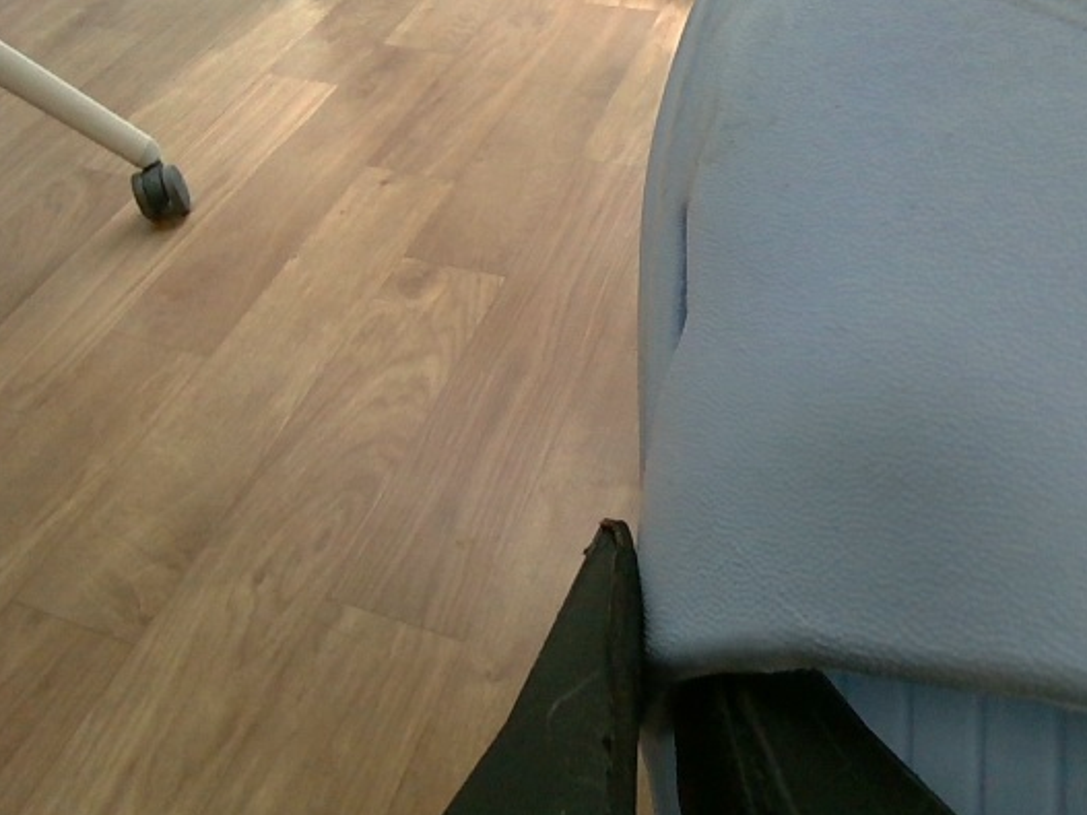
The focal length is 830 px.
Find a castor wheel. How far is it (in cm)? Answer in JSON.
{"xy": [161, 190], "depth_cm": 84.1}
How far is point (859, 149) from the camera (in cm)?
9.2
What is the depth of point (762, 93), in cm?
10.2
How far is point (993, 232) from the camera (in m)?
0.082
